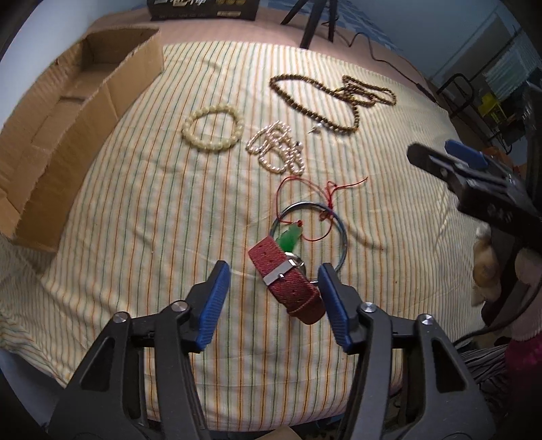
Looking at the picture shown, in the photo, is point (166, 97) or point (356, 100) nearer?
point (166, 97)

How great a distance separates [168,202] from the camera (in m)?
0.155

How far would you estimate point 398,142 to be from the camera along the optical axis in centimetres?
24.3

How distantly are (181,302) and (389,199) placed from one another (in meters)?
0.221

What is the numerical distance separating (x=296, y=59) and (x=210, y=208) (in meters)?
0.259

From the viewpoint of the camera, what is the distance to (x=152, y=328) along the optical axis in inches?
2.50

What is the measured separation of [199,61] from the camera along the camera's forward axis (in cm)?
21.0

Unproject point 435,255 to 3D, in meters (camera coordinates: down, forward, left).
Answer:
(0.054, 0.206, -0.212)

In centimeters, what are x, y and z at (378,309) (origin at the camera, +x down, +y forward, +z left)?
(3.9, 7.1, -4.4)

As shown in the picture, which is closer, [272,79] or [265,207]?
[265,207]

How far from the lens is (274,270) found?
0.357ft

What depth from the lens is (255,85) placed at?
0.698ft

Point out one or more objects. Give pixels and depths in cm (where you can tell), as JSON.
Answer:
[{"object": "cream bead bracelet", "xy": [213, 131]}, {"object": "long brown bead necklace", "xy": [334, 98]}, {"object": "silver bangle", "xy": [341, 230]}, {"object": "green pendant", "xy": [291, 237], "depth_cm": 16.6}, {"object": "open cardboard box", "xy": [70, 112]}, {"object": "red watch", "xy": [284, 277], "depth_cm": 10.6}]

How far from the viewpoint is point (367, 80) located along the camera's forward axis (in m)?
0.284

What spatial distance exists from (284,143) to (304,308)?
0.150m

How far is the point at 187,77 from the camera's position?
198 mm

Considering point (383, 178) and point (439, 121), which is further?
point (439, 121)

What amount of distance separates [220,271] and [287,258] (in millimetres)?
37
